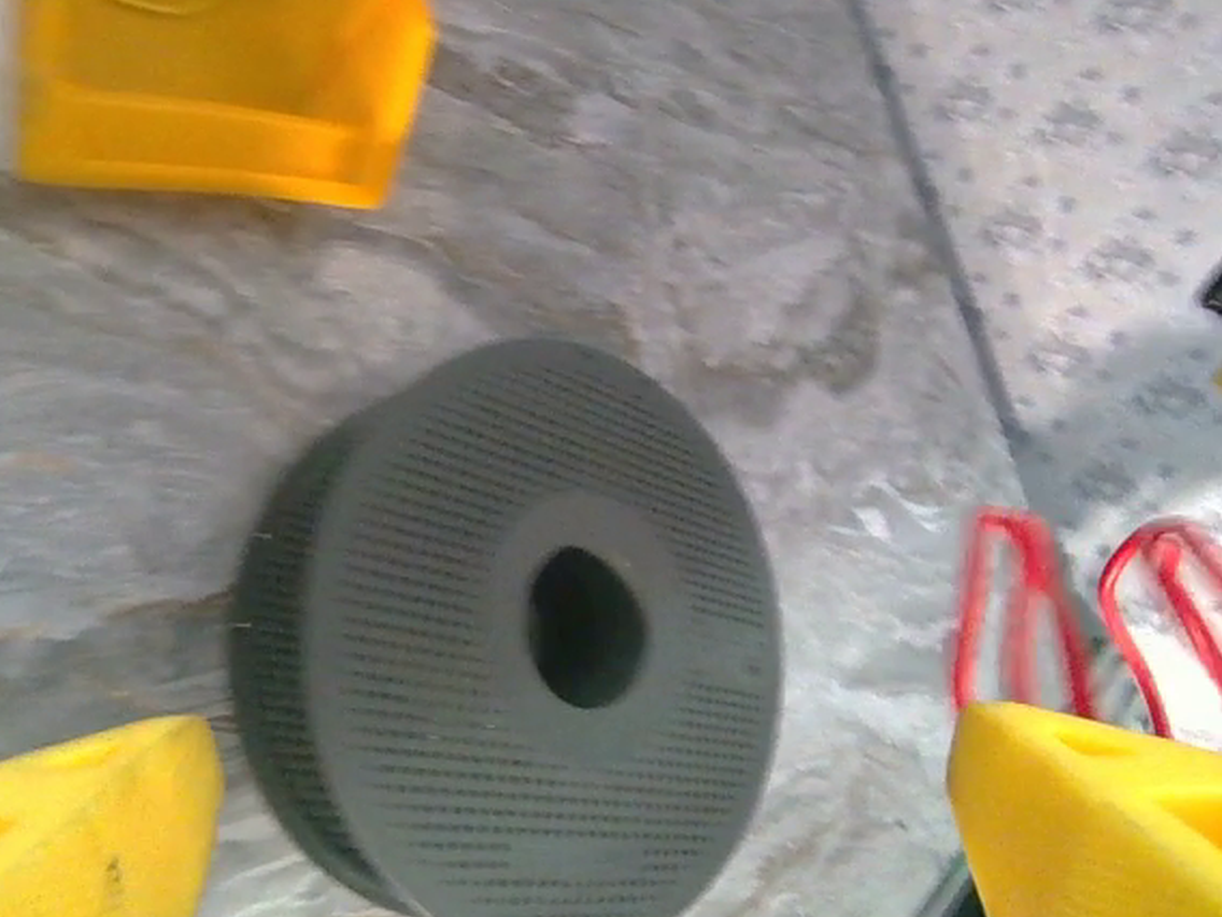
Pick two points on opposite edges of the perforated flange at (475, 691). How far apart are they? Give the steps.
Actual size: about 20.3 cm
Edges: (275, 811), (754, 526)
Size in pixels = sqrt((754 - 275)^2 + (811 - 526)^2) = 557 px
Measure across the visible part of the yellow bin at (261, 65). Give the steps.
Actual size: about 12.1 cm
Edges: (22, 63), (427, 63)
Size in pixels = 427 - 22 = 405 px
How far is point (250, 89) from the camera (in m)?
0.321
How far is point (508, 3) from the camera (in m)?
0.430
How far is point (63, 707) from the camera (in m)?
0.240
